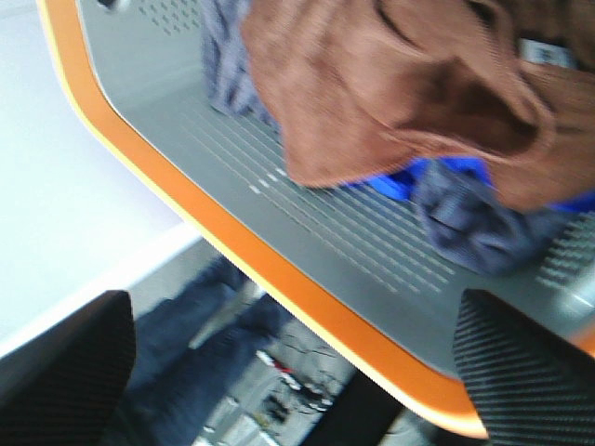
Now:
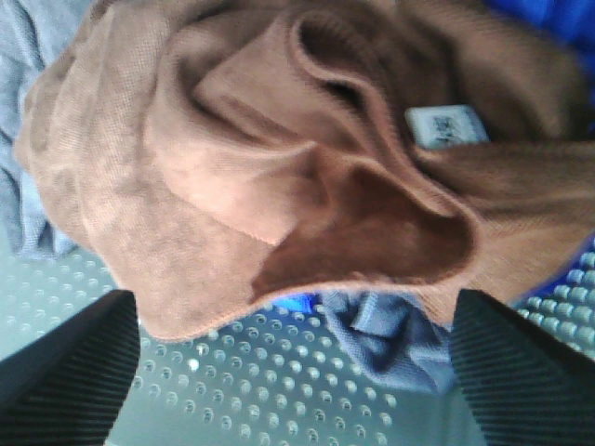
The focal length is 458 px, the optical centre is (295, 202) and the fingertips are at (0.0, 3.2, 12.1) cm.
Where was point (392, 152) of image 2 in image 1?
[504, 59]
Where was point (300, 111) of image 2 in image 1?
[450, 22]
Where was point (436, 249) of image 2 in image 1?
[514, 138]
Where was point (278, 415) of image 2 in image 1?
[365, 253]
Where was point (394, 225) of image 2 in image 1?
[489, 120]
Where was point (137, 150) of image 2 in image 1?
[327, 34]
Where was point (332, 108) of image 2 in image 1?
[473, 21]
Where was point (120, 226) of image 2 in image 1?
[299, 85]
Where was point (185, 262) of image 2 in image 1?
[330, 130]
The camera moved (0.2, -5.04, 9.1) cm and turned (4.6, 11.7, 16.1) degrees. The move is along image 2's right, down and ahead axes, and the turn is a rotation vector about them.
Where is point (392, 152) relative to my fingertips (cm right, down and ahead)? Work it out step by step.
Same point in image 1: (504, 59)
Lens distortion: small
Corrected for the turn = (504, 59) rotated by (-4.6, -11.7, -16.1) degrees = (359, 70)
Disparity in y = 70 - 152 = -82 px
Pixels from centre = 70 - 202 = -132 px
Depth = (focal length * move down - pixels from centre * move ahead) / disparity = (458 * (-5.04) - (-132) * 9.1) / (-82) = (-2308.32 - (-1201.2)) / (-82) = -1107.12 / (-82) = 13.5 cm
Right of the camera = (x - centre x) * depth / focal length = (392 - 295) * 13.5 / 458 = 2.9 cm
Down from the camera = (y - centre y) * depth / focal length = (152 - 202) * 13.5 / 458 = -1.5 cm
From the fingertips = (right, down, depth) - fingertips = (2.9, -1.5, 13.5) - (0.0, 3.2, 12.1) = (2.9, -4.7, 1.4) cm
Between the fingers? no
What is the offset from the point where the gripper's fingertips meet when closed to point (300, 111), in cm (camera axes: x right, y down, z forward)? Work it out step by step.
Same point in image 1: (450, 22)
Lens distortion: small
Corrected for the turn = (450, 22) rotated by (-4.6, -11.7, -16.1) degrees = (303, 48)
Disparity in y = 48 - 111 = -63 px
Pixels from centre = 48 - 202 = -154 px
Depth = (focal length * move down - pixels from centre * move ahead) / disparity = (458 * (-5.04) - (-154) * 9.1) / (-63) = (-2308.32 - (-1401.4)) / (-63) = -906.92 / (-63) = 14.4 cm
Right of the camera = (x - centre x) * depth / focal length = (300 - 295) * 14.4 / 458 = 0.2 cm
Down from the camera = (y - centre y) * depth / focal length = (111 - 202) * 14.4 / 458 = -2.9 cm
From the fingertips = (right, down, depth) - fingertips = (0.2, -2.9, 14.4) - (0.0, 3.2, 12.1) = (0.2, -6.1, 2.3) cm
Between the fingers? no
